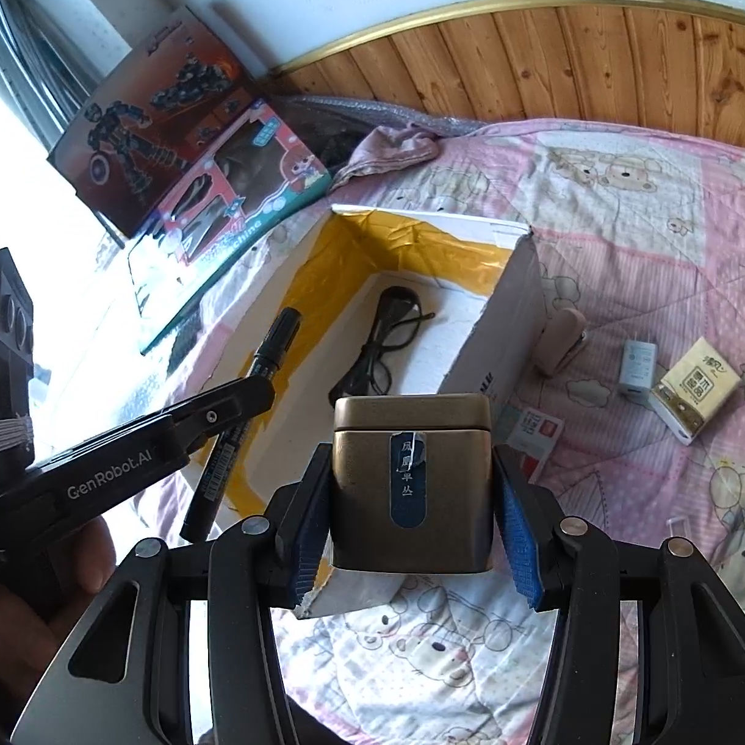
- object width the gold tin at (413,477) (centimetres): 4.4
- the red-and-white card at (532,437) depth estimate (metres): 0.289
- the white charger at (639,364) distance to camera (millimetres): 274
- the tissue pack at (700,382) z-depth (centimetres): 23.6
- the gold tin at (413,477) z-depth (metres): 0.101
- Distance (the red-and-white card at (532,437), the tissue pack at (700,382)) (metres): 0.150
